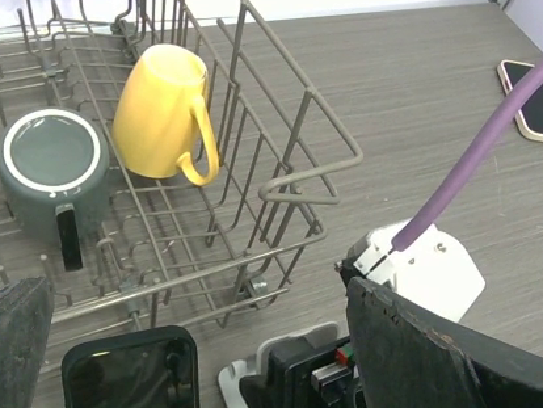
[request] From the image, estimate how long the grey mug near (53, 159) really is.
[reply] I make the grey mug near (53, 159) about 10.9 cm.
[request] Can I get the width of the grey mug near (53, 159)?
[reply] My estimate is 7.6 cm.
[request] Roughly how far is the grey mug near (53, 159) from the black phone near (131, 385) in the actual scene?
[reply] Close to 18.8 cm.
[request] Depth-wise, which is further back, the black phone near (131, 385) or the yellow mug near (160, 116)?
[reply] The more distant is the yellow mug.
